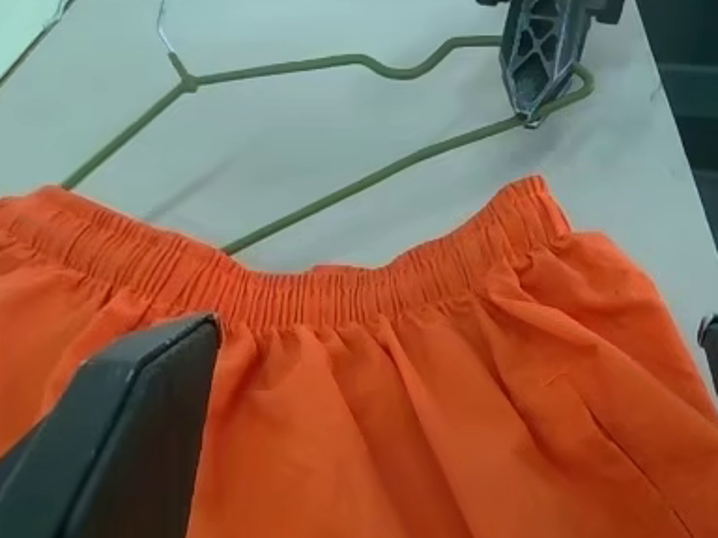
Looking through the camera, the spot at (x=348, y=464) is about 19.9 cm away.
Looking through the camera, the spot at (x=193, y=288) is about 25.5 cm away.
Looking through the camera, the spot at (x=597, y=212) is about 28.2 cm away.
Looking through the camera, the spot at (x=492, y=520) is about 17.8 cm away.
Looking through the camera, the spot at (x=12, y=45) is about 53.5 cm away.
